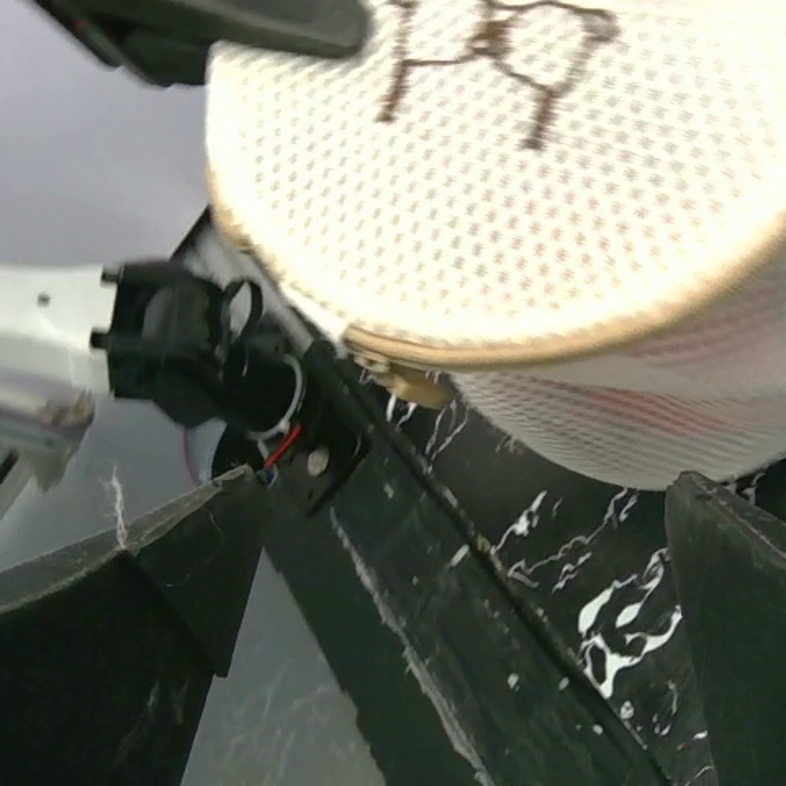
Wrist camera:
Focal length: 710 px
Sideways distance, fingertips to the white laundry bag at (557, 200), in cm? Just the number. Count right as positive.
2.2
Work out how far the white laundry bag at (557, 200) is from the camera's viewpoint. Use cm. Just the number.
15.9
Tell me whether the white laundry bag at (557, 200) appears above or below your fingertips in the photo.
above
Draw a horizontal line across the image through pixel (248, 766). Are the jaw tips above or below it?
above
